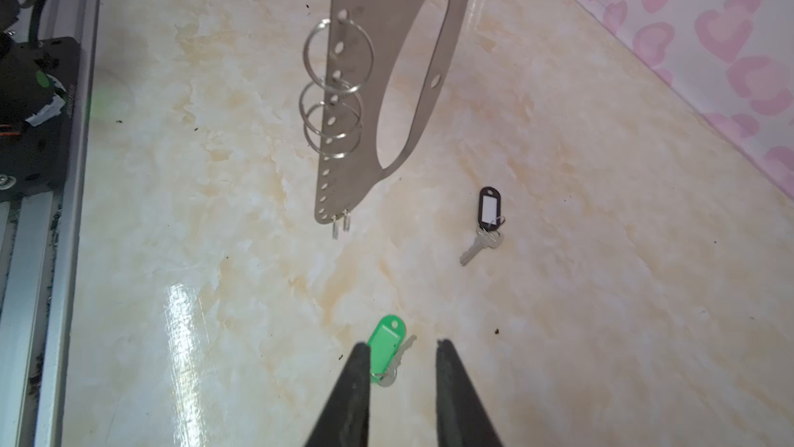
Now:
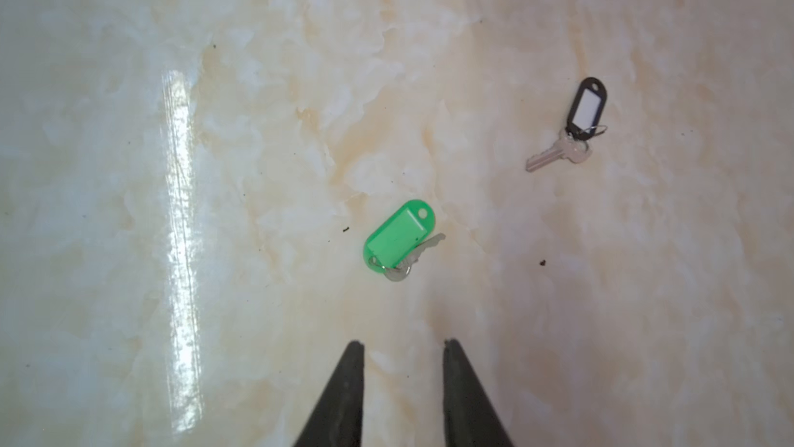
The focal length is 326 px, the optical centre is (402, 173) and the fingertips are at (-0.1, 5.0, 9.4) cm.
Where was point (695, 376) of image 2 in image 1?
[656, 384]
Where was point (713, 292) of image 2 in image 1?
[639, 308]
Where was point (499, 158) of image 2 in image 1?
[438, 263]
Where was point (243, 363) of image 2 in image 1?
out of view
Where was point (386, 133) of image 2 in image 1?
[354, 275]
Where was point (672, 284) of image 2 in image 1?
[604, 314]
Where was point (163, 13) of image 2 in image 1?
[192, 248]
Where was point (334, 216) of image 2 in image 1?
[330, 349]
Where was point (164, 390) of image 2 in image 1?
out of view
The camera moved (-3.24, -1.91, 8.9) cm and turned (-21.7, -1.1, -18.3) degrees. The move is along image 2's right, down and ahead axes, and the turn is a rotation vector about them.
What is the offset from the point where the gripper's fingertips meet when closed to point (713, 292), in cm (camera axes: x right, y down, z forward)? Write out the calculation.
In image 1: (639, 308)
Lens distortion: small
Corrected for the turn = (639, 308) rotated by (21.7, 1.1, 18.3) degrees = (591, 240)
Disparity in x = 591 - 713 = -122 px
Pixels from centre = 591 - 402 = 189 px
Depth = (focal length * move right - pixels from centre * move ahead) / disparity = (326 * (-3.24) - 189 * 8.9) / (-122) = (-1056.24 - 1682.1) / (-122) = -2738.34 / (-122) = 22.4 cm
Right of the camera: about 21.5 cm
Down from the camera: about 7.7 cm
Offset = (right, down, depth) - fingertips = (21.5, 7.7, 22.4) - (-0.1, 5.0, 9.4) = (21.6, 2.7, 13.0) cm
Would the fingertips close on that exact spot? no
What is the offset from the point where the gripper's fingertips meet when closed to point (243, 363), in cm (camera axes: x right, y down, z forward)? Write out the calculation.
In image 1: out of view, so can't triangulate
Depth: about 16.8 cm
Right of the camera: about -8.3 cm
Down from the camera: about 9.2 cm
Offset = (right, down, depth) - fingertips = (-8.3, 9.2, 16.8) - (-0.1, 5.0, 9.4) = (-8.2, 4.2, 7.4) cm
Would the fingertips close on that exact spot? no
